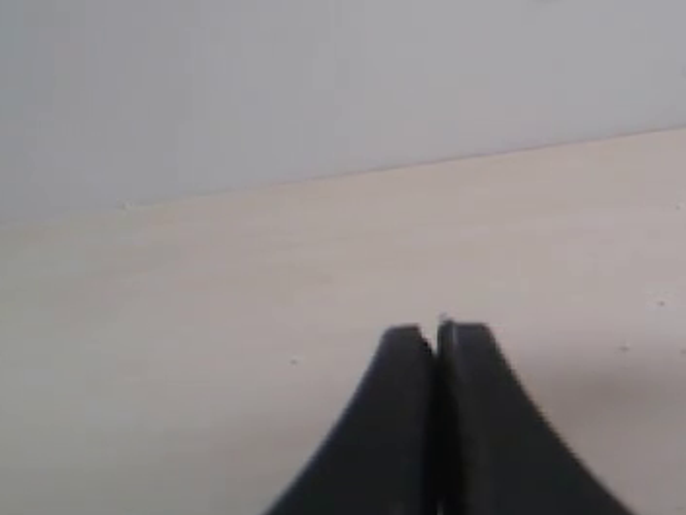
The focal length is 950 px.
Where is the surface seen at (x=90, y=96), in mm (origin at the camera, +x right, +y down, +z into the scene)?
(-178, -114, 685)

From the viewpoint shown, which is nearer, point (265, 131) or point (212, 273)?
point (212, 273)

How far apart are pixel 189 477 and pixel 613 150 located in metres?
0.386

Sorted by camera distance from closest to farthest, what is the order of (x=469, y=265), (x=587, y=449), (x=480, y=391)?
(x=480, y=391) → (x=587, y=449) → (x=469, y=265)

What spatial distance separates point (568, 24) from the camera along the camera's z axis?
2.111 feet

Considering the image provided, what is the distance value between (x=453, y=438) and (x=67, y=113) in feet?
2.120

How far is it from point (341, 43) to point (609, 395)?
0.319 meters

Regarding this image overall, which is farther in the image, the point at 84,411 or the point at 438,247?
the point at 438,247

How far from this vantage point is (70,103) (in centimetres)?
68.9

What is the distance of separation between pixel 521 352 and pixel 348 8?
10.87 inches

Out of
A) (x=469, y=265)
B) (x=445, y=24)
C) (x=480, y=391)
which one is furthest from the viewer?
(x=445, y=24)

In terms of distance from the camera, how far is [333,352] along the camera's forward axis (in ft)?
1.733

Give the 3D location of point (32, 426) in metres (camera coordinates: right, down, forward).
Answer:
(-0.157, 0.084, 0.522)

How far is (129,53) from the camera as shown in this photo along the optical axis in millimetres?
665

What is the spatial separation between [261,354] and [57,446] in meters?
0.109

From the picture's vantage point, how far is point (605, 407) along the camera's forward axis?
452 millimetres

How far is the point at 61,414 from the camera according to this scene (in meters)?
0.527

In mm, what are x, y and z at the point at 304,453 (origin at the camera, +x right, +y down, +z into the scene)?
(-17, 90, 462)

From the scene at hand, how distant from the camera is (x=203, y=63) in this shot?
0.668m

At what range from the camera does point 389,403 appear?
9.7cm

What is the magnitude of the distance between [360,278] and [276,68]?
0.176 m

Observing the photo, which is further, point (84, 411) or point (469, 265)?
point (469, 265)

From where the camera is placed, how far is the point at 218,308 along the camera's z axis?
1.931ft
